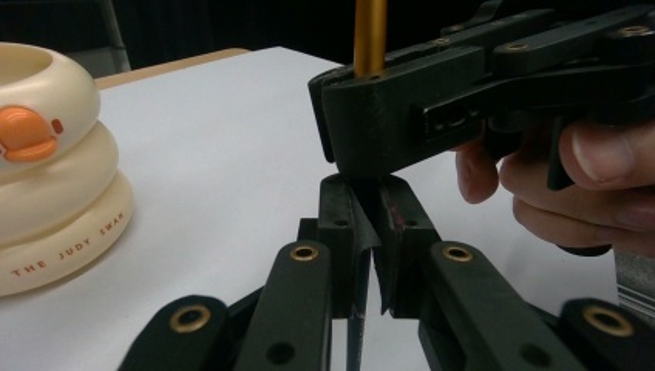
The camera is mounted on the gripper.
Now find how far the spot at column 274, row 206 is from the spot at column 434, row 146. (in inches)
6.7in
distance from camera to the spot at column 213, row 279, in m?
0.184m
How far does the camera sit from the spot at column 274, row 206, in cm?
23.9cm
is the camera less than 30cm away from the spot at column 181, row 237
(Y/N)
Y
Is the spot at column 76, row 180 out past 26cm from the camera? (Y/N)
N
